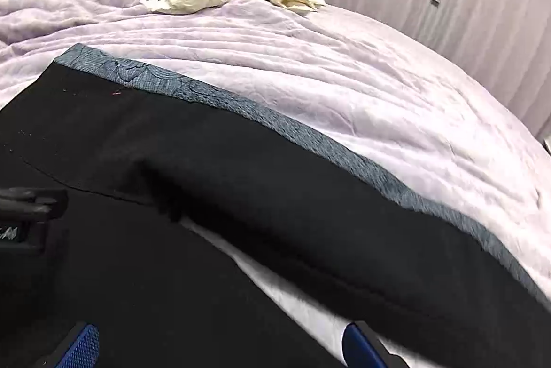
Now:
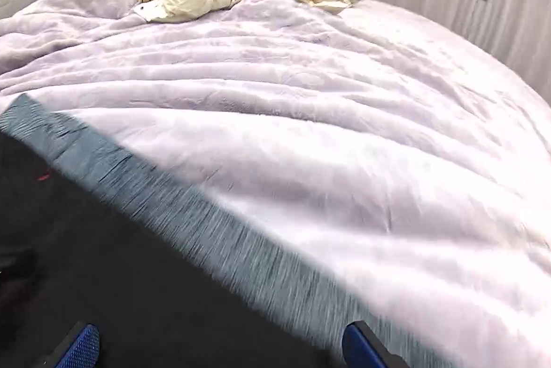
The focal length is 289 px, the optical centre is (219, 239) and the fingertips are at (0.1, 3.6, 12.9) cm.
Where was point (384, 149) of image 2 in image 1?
[347, 92]
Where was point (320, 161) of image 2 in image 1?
[310, 92]
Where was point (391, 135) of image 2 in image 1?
[349, 86]
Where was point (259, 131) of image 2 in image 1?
[271, 77]
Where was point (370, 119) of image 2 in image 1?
[335, 78]
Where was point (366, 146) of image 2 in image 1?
[335, 89]
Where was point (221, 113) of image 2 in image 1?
[244, 66]
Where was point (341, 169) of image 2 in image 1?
[323, 97]
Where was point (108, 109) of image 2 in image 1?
[157, 59]
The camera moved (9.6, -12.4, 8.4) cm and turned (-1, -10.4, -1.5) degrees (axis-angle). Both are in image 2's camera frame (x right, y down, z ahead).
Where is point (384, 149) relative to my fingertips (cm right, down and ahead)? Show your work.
Match in image 1: (347, 92)
Lens distortion: too large to triangulate
Depth by eye: about 19.5 cm
Right of the camera: about 13.2 cm
Down from the camera: about -7.1 cm
Offset = (right, down, depth) - fingertips = (13.2, -7.1, 19.5) - (0.1, 3.6, 12.9) = (13.1, -10.7, 6.6) cm
If I closed now, would that point be between the fingertips? no
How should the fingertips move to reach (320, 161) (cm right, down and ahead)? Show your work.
Match in image 1: (310, 92)
Lens distortion: too large to triangulate
Depth by eye: about 19.9 cm
Right of the camera: about 7.5 cm
Down from the camera: about -5.8 cm
Offset = (right, down, depth) - fingertips = (7.5, -5.8, 19.9) - (0.1, 3.6, 12.9) = (7.4, -9.4, 7.0) cm
If I closed now, would that point be between the fingertips? no
